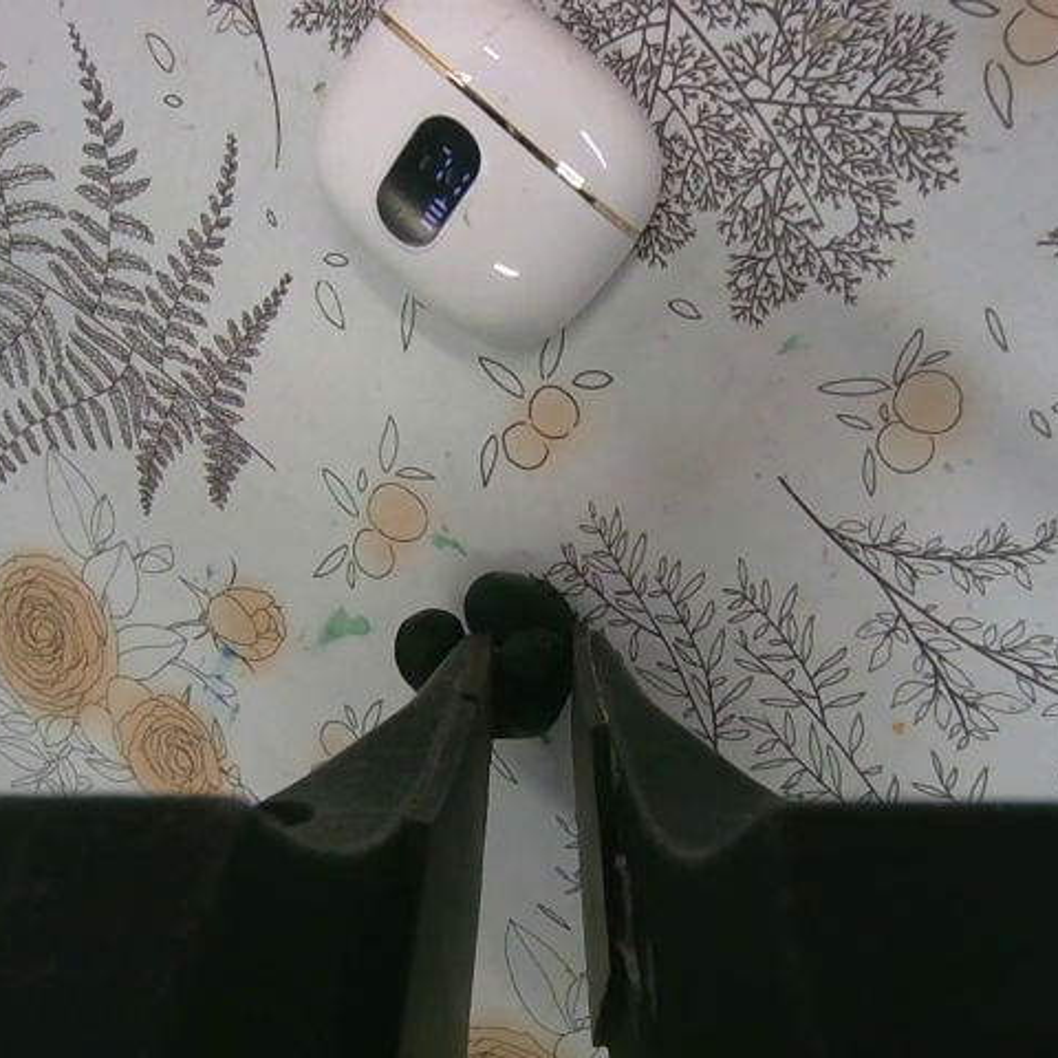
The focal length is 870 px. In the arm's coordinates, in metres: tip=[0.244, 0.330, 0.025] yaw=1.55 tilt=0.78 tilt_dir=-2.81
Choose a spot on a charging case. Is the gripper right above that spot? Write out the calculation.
Charging case: at (488, 159)
Where the gripper would land: (532, 650)
Offset right in the image ≈ -0.001 m
Offset up in the image ≈ 0.076 m
Image right, in the arm's axes = (cos(yaw), sin(yaw)) = (cos(1.55), sin(1.55)) = (0.021, 1.000)
Image up, in the arm's axes = (-sin(yaw), cos(yaw)) = (-1.000, 0.021)
Move = offset right × image right + offset up × image up = -0.001 × (0.021, 1.000) + 0.076 × (-1.000, 0.021) = (-0.076, 0.001) m
New position = tip + move = (0.244, 0.330) + (-0.076, 0.001) = (0.168, 0.331) m
Length of the move = √((-0.076)² + 0.001²) = 0.076 m
Lined up (within 0.02 m)? 0.076 ≥ 0.02, so no
